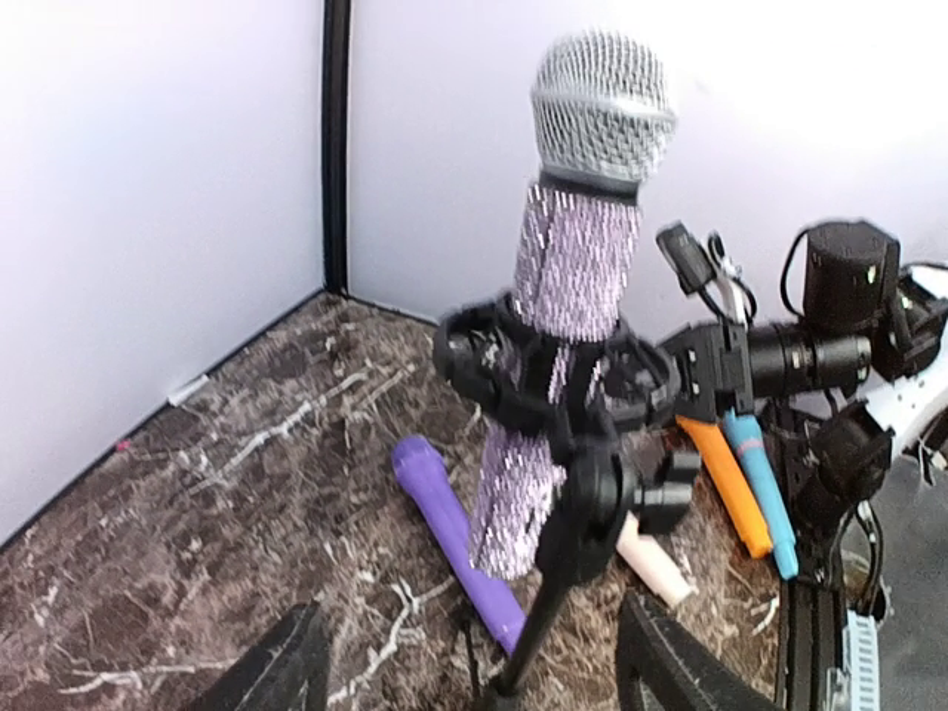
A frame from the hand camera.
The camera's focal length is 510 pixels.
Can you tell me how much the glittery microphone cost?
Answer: No, I can't tell its price.
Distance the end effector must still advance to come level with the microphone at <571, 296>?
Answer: around 9.7 centimetres
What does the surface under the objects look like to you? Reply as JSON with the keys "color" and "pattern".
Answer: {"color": "dark brown with pale veins", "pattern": "marble-like"}
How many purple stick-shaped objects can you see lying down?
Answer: Just one.
